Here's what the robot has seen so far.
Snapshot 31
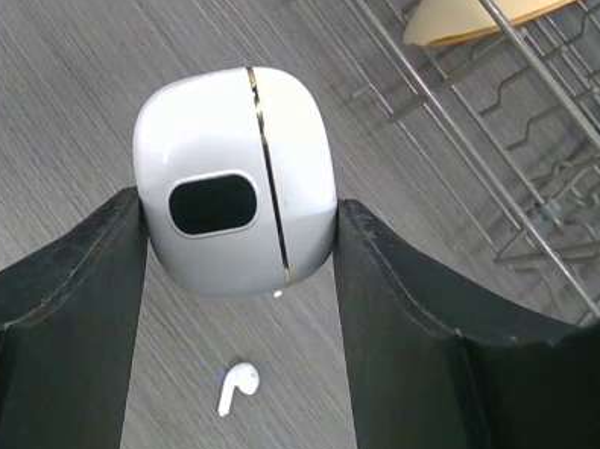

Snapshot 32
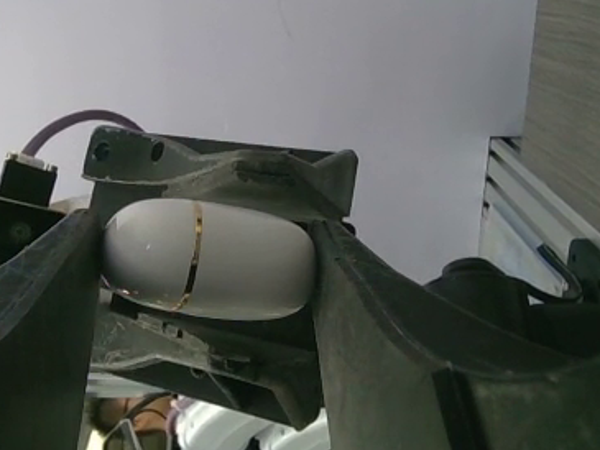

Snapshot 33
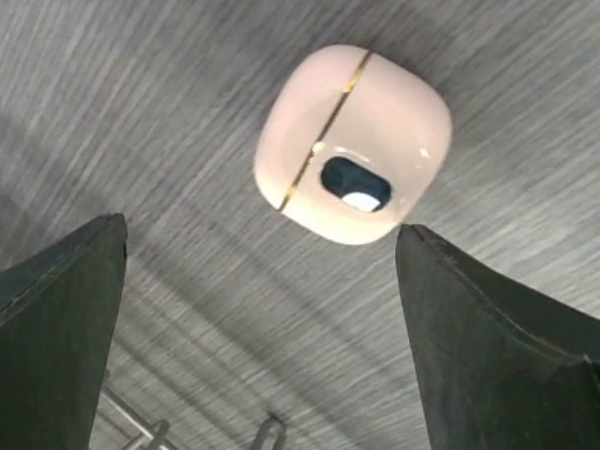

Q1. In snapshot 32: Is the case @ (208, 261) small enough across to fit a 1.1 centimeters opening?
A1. Nope

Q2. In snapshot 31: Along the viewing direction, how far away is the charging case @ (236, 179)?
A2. 12.7 centimeters

